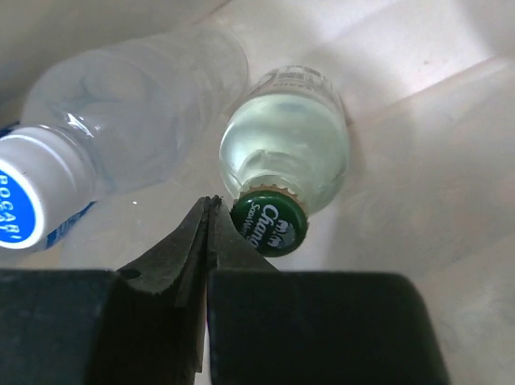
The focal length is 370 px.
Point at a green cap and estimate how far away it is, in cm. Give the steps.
Pixel: (271, 221)
Edges: (245, 194), (297, 247)
Size in the image = sqrt((297 - 245)**2 + (247 - 194)**2) = 74 px
True size ~ 2.5 cm
Distance from the camera = focal length * true size / size in the image = 370 * 2.5 / 74 = 12.5 cm
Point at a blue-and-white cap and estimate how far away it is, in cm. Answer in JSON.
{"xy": [15, 189], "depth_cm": 9.4}
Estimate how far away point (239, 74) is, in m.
0.253
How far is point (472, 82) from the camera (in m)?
0.226
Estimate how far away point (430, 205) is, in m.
0.170
